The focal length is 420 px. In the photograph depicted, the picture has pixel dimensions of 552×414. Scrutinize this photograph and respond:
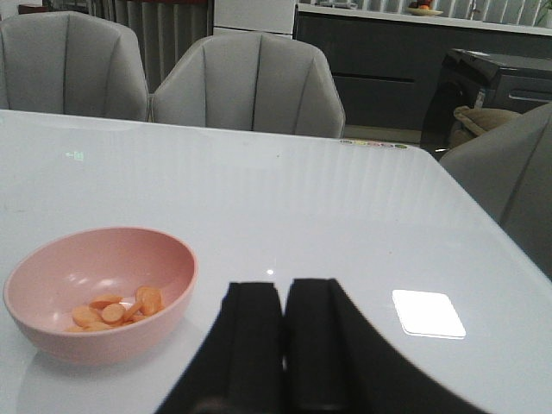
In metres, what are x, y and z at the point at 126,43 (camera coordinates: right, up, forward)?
(-0.372, 0.388, 1.082)

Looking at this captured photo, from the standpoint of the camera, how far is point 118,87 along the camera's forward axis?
1063 mm

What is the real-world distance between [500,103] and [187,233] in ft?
5.043

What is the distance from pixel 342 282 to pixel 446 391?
0.368m

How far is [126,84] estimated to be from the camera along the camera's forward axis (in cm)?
104.7

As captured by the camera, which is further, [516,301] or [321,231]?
[321,231]

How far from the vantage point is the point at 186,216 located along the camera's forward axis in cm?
52.5

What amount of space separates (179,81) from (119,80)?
0.488 feet

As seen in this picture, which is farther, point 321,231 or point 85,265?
point 321,231

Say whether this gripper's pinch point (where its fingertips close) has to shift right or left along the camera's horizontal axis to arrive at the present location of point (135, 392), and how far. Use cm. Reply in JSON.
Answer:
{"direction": "left", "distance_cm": 9.8}

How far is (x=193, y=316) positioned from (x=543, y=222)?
2.077 ft

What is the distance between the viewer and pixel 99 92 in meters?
1.099

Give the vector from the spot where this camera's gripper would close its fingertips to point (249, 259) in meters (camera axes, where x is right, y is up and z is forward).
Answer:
(-0.028, -0.034, 0.337)

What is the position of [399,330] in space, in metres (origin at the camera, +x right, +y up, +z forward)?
(0.111, -0.118, 0.377)

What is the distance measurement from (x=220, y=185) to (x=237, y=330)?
1.761 feet

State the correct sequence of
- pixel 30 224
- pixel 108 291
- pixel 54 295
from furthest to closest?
pixel 30 224 → pixel 108 291 → pixel 54 295

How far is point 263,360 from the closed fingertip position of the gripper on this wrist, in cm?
3.9

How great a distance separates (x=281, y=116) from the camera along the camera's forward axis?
3.659 ft

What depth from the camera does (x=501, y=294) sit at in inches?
17.34

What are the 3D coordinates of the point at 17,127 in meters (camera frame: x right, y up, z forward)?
(-0.459, 0.126, 0.770)

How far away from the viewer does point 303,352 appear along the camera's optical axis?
0.267 feet

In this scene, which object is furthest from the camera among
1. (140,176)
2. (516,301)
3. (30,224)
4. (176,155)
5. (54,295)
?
(176,155)

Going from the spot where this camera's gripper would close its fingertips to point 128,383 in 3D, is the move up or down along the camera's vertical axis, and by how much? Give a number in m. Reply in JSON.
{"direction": "down", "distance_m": 0.099}

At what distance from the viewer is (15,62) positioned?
3.536ft

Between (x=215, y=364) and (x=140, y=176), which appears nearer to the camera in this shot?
(x=215, y=364)

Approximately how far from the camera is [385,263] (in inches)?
18.54

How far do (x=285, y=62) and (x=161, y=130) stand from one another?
1.423ft
